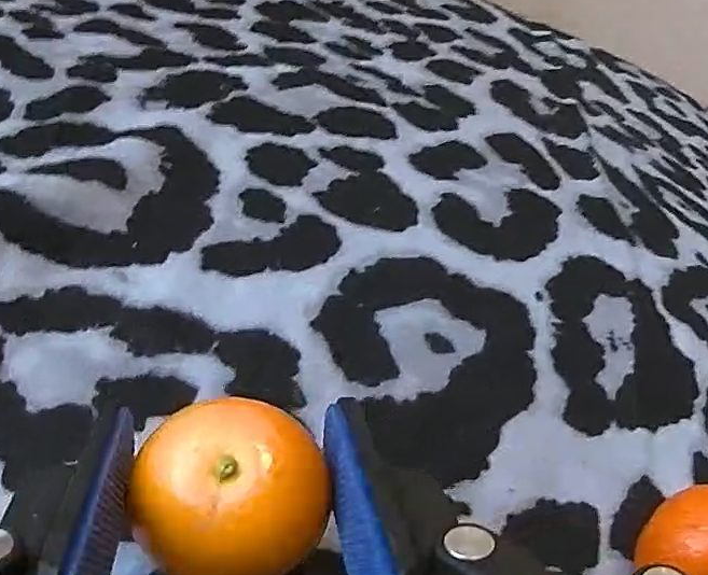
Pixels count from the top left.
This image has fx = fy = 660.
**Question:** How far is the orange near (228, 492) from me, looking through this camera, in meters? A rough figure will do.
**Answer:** Approximately 0.10 m

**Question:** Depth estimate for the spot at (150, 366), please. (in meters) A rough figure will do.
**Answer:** Approximately 0.16 m

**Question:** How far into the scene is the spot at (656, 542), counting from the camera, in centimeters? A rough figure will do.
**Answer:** Approximately 15 cm

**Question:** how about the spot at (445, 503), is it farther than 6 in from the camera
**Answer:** No

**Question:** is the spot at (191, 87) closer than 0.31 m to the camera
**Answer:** Yes

